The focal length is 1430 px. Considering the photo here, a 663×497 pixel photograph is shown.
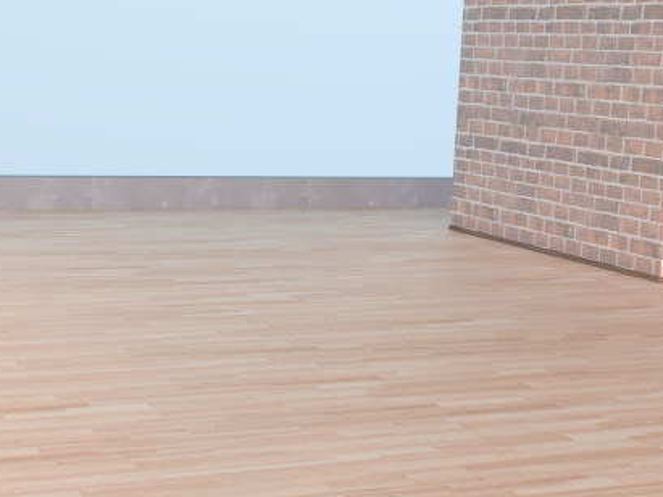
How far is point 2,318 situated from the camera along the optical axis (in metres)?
3.74

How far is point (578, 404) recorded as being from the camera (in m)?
3.10

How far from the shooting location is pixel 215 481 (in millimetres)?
2419

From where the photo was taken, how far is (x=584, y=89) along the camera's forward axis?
17.4 ft

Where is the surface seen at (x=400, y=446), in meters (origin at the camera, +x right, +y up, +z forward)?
(0.13, -0.37, 2.70)

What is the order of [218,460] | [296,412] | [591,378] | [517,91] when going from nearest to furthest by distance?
[218,460], [296,412], [591,378], [517,91]

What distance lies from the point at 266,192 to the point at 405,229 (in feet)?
2.86

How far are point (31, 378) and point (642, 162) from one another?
104 inches

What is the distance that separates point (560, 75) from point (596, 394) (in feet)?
8.04

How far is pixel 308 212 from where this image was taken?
6.58 metres

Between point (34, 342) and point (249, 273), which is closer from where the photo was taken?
point (34, 342)

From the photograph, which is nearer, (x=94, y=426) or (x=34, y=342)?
(x=94, y=426)

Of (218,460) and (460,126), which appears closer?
(218,460)

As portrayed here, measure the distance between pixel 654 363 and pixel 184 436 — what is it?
139 centimetres

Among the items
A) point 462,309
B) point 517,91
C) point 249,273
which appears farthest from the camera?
point 517,91

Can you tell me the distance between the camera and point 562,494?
2443mm

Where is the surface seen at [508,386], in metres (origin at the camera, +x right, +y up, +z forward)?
(0.40, -0.31, 3.24)

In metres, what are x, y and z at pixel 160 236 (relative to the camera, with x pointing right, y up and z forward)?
(-0.66, 0.05, 5.51)

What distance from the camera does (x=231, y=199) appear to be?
21.6 feet

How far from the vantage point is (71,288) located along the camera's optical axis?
4.26 meters

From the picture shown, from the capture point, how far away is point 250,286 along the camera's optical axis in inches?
175

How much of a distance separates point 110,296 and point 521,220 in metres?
2.08

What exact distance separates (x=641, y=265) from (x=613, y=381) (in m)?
1.74
